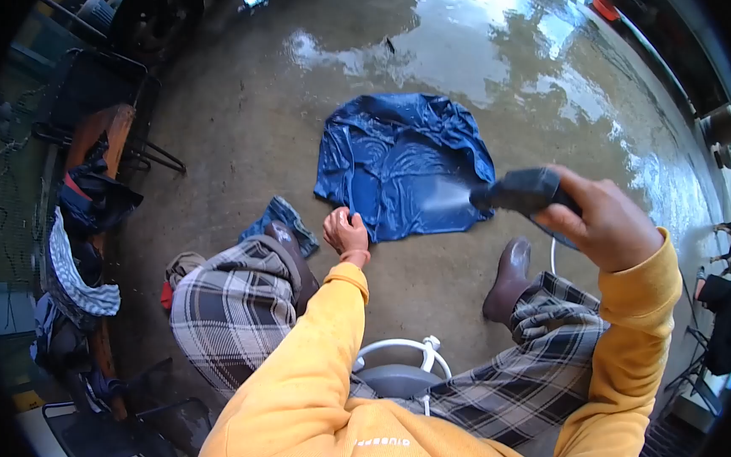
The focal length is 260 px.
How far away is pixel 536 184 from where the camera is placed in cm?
16.8

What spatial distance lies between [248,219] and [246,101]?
43.5cm

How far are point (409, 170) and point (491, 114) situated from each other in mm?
342

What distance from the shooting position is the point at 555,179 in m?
0.163

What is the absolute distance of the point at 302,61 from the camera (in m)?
0.783

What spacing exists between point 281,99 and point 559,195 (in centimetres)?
84.2

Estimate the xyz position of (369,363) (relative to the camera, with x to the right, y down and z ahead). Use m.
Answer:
(0.010, 0.381, 0.665)

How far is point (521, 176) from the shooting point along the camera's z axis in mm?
190

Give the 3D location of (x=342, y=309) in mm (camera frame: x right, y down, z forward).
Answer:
(-36, 129, 400)

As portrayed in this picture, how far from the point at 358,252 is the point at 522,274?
0.439 metres

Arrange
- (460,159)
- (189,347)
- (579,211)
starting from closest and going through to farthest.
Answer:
1. (579,211)
2. (189,347)
3. (460,159)

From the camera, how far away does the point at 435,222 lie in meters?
0.684

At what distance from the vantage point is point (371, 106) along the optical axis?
0.691 meters

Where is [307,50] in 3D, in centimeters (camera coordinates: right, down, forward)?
(-22.0, -66.8, 79.2)

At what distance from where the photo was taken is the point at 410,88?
731 millimetres

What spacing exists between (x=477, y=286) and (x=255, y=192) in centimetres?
70.4

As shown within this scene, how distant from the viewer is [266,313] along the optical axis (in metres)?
0.317

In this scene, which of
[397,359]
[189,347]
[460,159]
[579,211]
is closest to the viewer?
[579,211]

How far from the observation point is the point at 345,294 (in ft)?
1.415

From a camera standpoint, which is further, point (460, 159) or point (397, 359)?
point (460, 159)

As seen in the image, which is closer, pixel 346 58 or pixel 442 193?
pixel 442 193

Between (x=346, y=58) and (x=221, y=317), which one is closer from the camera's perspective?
(x=221, y=317)

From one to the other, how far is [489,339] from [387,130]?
2.208 ft
